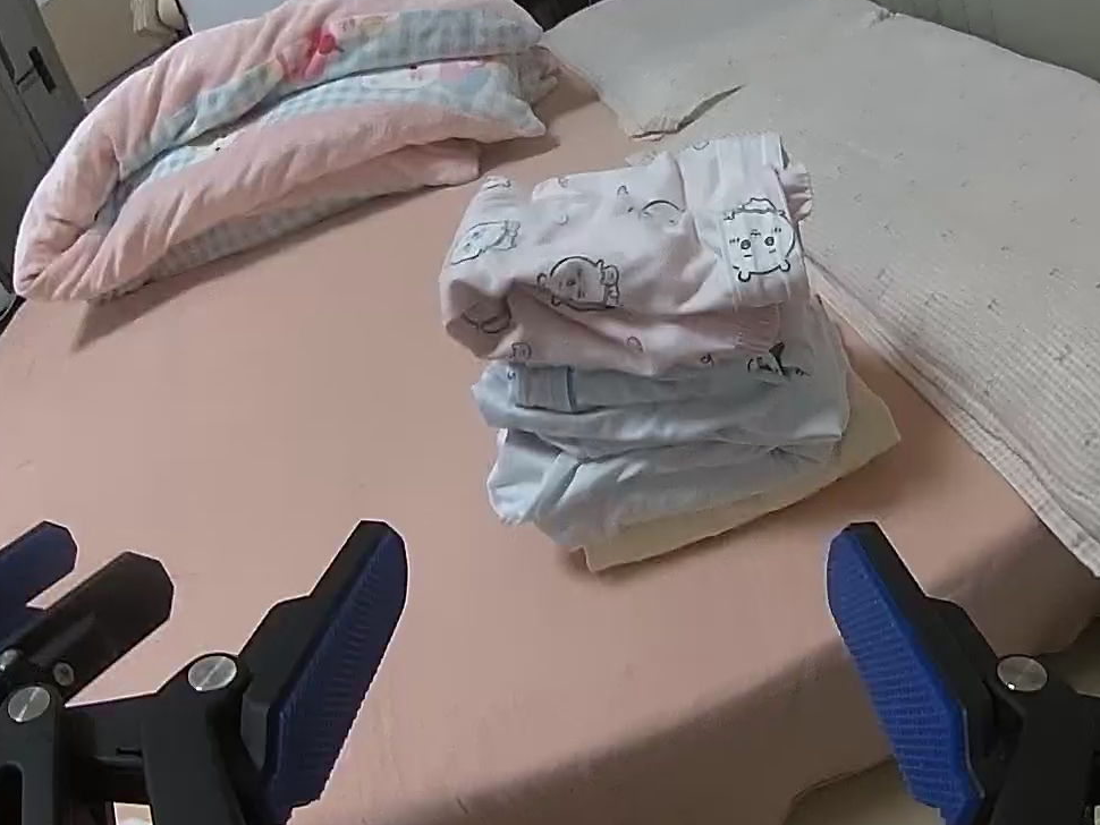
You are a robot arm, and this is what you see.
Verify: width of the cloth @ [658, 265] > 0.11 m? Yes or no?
yes
